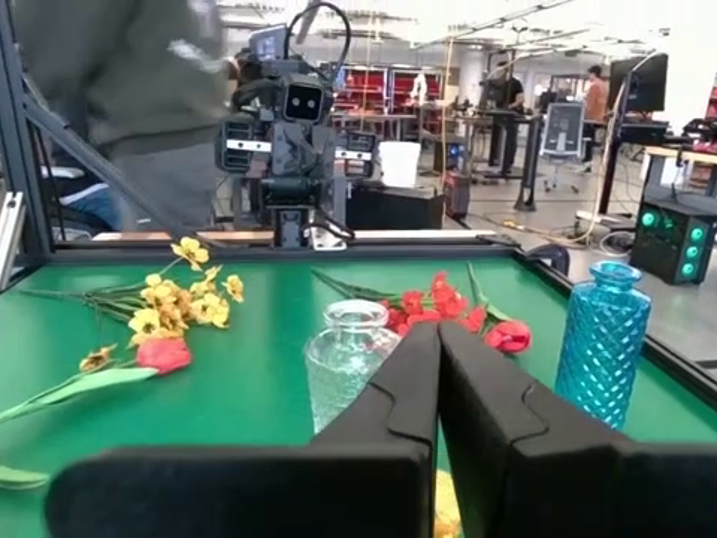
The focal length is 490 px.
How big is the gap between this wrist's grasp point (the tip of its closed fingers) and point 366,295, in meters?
0.508

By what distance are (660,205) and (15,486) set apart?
3.918 m

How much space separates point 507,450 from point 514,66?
204.71 inches

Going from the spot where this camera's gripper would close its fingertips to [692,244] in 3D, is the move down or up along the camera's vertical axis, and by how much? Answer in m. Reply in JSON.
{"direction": "up", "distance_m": 0.183}

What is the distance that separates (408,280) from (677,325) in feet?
8.493

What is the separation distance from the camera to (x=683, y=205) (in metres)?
3.334

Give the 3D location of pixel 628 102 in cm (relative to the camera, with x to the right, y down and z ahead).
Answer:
(216.3, -133.4, 373.9)

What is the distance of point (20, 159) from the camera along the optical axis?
0.678 m

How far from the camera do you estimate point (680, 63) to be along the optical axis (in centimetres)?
369.6

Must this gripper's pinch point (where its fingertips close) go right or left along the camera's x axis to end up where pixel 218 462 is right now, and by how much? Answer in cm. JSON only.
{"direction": "left", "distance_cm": 2.6}

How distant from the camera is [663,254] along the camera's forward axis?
129.88 inches

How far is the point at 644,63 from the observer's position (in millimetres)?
3627

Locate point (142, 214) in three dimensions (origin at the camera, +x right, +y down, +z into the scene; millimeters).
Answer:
(-317, -81, 727)

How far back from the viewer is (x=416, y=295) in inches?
20.09

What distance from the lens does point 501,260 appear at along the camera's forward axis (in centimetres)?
78.2

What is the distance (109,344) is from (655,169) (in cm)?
423.7

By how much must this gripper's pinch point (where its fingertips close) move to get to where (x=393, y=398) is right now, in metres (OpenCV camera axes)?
(-0.011, 0.001, -0.039)

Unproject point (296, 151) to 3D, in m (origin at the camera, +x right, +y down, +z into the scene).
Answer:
(-0.068, -0.130, 0.540)

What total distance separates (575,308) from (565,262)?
1.415 feet

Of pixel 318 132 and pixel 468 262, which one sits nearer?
pixel 318 132

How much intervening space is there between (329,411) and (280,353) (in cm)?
16.1

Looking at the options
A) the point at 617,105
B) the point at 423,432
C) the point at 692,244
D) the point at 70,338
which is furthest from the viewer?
the point at 617,105

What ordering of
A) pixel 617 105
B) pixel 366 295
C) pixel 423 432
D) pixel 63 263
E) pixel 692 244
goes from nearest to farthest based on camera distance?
1. pixel 423 432
2. pixel 366 295
3. pixel 63 263
4. pixel 692 244
5. pixel 617 105

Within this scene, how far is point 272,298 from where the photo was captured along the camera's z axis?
0.624 meters

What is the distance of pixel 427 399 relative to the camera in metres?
0.069

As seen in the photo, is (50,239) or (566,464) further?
(50,239)

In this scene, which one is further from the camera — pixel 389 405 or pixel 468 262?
pixel 468 262
